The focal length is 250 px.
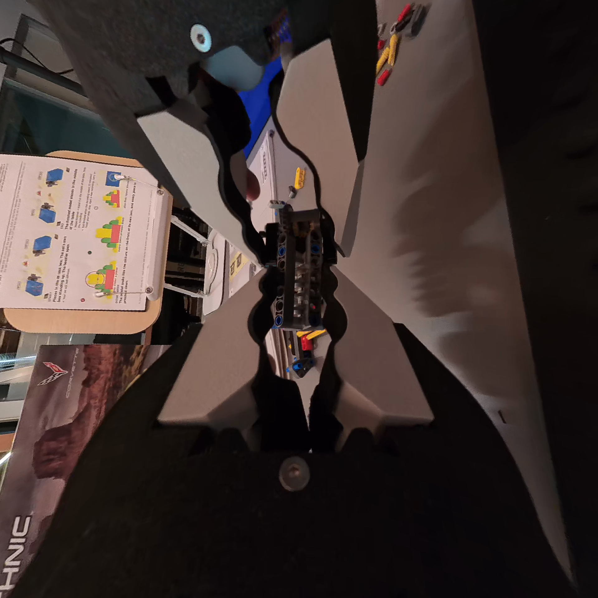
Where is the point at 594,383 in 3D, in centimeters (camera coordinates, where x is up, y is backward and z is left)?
(-2.9, -8.5, -10.0)

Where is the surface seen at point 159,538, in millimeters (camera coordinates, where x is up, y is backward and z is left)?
(-40, -42, 23)

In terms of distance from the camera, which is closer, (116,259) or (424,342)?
(424,342)

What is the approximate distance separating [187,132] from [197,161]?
0.011m

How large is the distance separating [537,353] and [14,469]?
52.1 centimetres

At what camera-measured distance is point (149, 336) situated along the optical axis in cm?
161.1

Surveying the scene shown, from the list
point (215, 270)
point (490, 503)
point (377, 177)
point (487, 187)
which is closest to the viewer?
point (490, 503)

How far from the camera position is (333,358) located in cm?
8.0

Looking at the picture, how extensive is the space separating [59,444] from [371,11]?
50.6cm

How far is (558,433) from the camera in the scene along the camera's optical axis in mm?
93

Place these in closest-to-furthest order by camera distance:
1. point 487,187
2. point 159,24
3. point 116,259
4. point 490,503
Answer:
1. point 490,503
2. point 159,24
3. point 487,187
4. point 116,259

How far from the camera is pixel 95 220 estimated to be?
0.461 metres

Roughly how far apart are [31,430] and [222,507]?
0.454 metres

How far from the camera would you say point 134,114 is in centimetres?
9.4

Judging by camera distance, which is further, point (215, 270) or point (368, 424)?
point (215, 270)

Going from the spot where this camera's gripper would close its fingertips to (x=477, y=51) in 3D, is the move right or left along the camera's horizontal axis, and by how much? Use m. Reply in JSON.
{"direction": "right", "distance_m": 0.105}

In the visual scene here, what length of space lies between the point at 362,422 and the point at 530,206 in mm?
116

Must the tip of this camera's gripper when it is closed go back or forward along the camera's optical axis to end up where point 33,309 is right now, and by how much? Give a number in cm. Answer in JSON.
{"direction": "forward", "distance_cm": 26.8}

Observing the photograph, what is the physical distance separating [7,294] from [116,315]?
0.169 m

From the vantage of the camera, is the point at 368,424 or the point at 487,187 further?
the point at 487,187

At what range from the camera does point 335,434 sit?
0.440 feet

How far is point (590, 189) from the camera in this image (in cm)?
9.0

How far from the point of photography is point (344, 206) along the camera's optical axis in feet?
0.405

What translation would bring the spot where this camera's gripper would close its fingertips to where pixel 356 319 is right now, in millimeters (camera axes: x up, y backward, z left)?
(-22, 56, -22)

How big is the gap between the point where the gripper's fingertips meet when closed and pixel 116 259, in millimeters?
453

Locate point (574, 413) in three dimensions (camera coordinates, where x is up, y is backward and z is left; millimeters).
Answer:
(-41, -89, -98)

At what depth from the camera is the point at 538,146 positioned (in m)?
0.105
